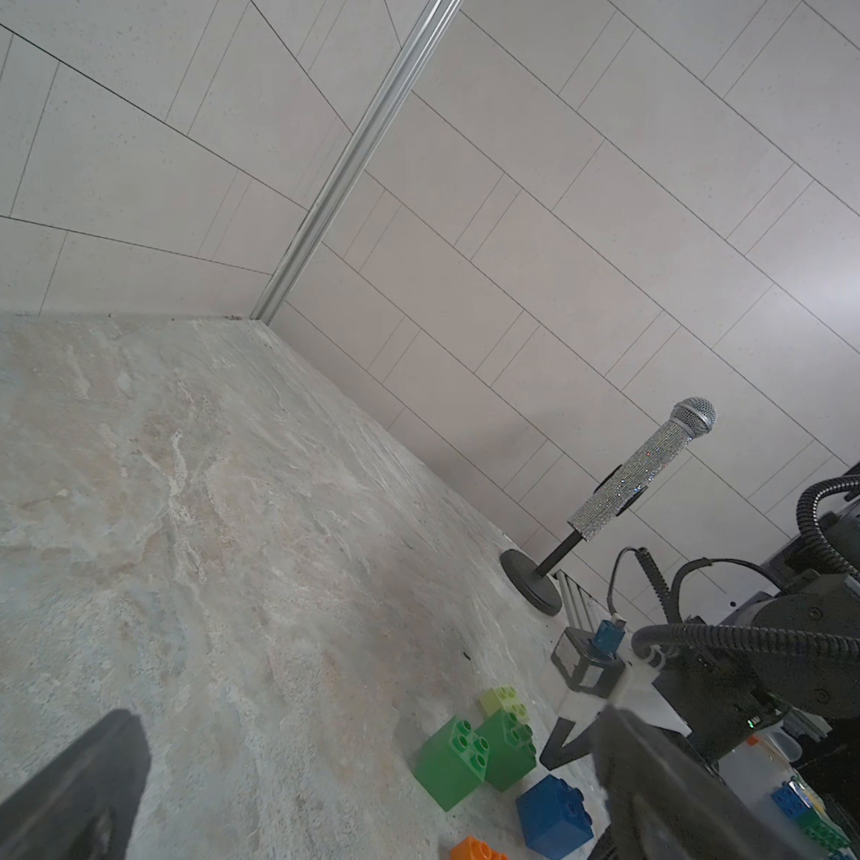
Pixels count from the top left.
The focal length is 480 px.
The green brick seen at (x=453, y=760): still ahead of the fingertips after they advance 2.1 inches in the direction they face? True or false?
True
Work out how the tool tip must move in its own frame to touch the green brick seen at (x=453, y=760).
1.9 inches to the right, then 9.1 inches down, then 5.2 inches forward
